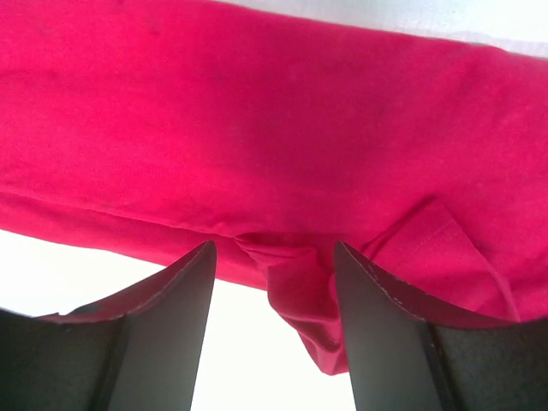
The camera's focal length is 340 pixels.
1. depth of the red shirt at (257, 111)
6.9 inches or so.
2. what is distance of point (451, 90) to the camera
5.9 inches, roughly.
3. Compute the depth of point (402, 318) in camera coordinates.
Roughly 2.7 inches from the viewpoint.
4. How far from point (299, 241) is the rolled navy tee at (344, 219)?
I can't answer that: there isn't a rolled navy tee in the photo.
